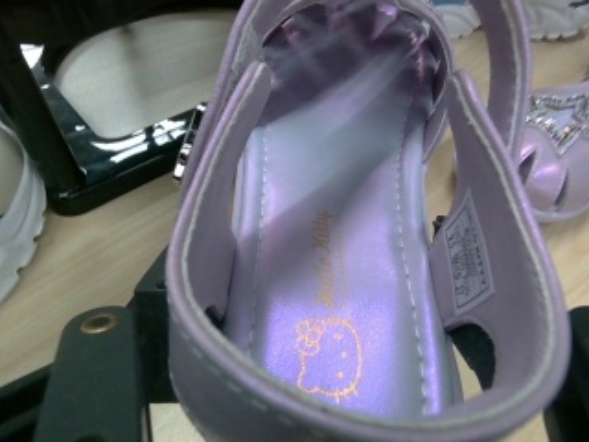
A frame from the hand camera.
Pixel (448, 308) appears at a camera distance of 8 centimeters.
Pixel (140, 273) appears at a camera distance of 18 centimeters.
Pixel (181, 415) appears at a camera distance of 13 centimeters.
Pixel (450, 197) appears at a camera distance of 22 centimeters.
Pixel (155, 32) appears at a camera distance of 31 centimeters.
Pixel (70, 172) appears at a camera distance of 19 centimeters.
